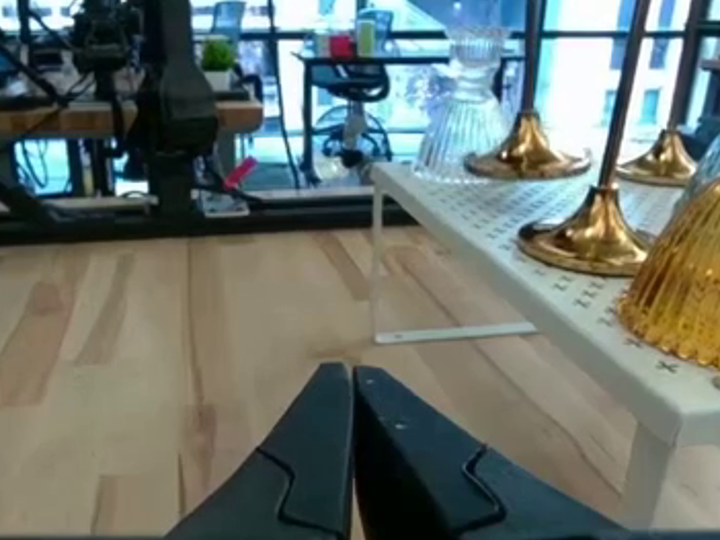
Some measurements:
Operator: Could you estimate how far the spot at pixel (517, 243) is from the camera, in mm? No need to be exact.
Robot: 310 millimeters
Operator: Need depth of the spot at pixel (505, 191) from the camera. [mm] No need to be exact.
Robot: 405 millimeters
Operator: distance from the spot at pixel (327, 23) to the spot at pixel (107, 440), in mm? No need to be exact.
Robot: 3212 millimeters
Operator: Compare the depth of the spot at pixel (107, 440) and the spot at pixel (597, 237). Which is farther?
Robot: the spot at pixel (107, 440)
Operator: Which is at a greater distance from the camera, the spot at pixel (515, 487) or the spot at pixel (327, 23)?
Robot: the spot at pixel (327, 23)
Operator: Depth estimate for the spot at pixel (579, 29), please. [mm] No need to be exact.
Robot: 3712 millimeters
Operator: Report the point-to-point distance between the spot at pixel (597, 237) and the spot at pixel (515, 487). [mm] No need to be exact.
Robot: 239 millimeters
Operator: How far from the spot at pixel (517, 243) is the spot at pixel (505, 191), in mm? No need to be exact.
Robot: 103 millimeters
